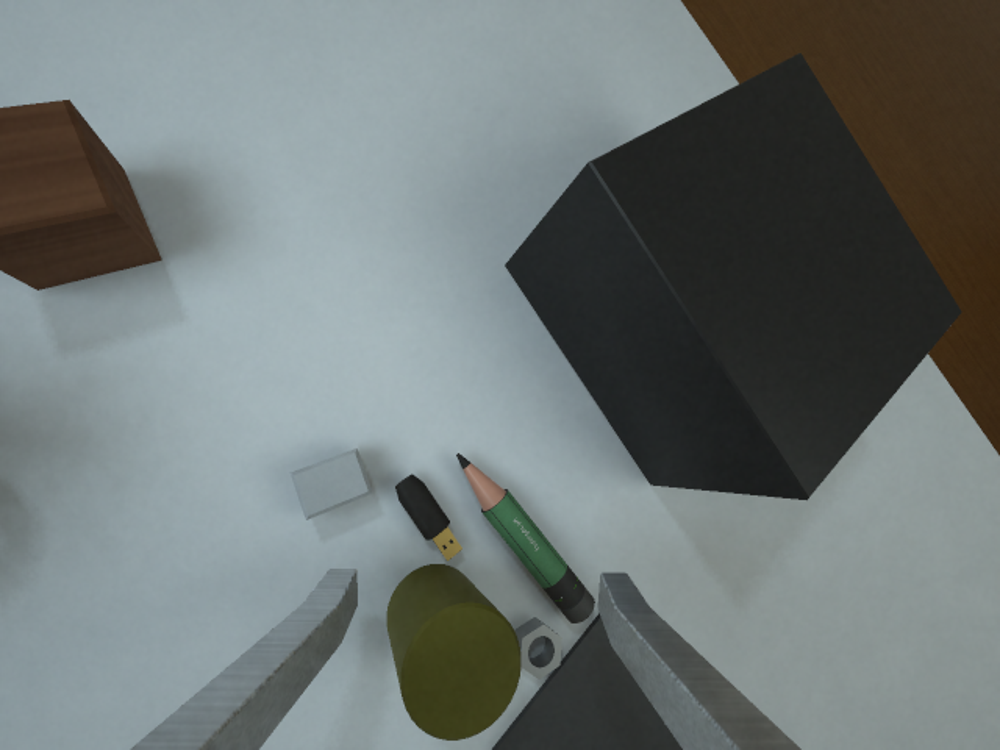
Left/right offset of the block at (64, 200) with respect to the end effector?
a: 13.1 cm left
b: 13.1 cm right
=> a: 13.1 cm left
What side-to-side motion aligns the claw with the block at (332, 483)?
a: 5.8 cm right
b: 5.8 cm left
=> b: 5.8 cm left
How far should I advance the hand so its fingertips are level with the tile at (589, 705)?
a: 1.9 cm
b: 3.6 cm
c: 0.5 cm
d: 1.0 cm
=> b: 3.6 cm
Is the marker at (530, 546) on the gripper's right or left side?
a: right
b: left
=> a: right
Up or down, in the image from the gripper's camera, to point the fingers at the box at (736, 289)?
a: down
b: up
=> b: up
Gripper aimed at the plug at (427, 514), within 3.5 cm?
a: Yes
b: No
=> a: Yes
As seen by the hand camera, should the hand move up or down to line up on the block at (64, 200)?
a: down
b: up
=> b: up
